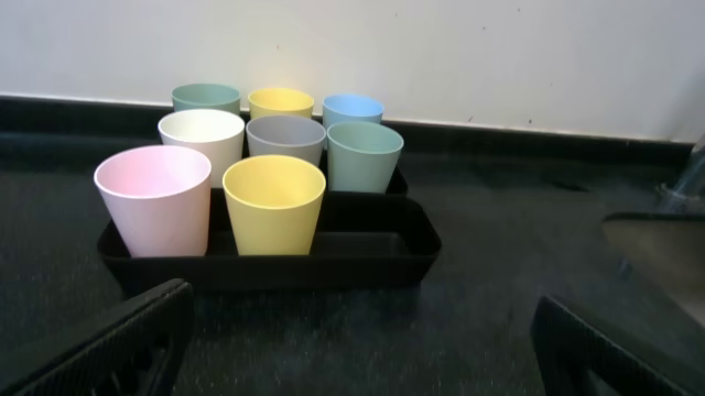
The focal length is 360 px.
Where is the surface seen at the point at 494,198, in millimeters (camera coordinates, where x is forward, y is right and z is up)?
(466, 195, 0)

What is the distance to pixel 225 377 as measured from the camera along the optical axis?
222 mm

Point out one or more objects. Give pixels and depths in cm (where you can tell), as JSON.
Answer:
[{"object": "cream cup", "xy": [201, 132], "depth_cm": 35.5}, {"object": "blue cup", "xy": [353, 109]}, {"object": "teal cup", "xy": [364, 155], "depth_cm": 32.9}, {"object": "grey cup", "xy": [284, 136]}, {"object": "yellow cup", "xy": [281, 101]}, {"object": "pink cup", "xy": [155, 198], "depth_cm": 22.5}]

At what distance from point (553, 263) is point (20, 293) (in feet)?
1.519

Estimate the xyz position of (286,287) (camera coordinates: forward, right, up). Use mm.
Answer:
(282, -46, -70)

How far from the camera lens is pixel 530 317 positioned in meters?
0.298

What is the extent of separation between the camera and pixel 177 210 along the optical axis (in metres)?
0.240

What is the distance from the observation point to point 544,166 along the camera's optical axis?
571 mm

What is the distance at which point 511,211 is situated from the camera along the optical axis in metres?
0.441

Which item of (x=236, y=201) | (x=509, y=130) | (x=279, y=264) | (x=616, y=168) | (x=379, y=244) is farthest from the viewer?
(x=616, y=168)

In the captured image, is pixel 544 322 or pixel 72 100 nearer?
pixel 544 322

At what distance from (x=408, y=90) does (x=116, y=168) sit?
37.4 centimetres

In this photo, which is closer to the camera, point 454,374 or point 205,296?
point 454,374

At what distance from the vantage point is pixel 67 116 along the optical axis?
44.6 centimetres

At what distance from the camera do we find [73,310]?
0.250 meters

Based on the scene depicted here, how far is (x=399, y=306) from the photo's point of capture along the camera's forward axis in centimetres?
29.0

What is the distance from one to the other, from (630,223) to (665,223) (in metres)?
0.057

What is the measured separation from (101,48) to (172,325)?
455 mm
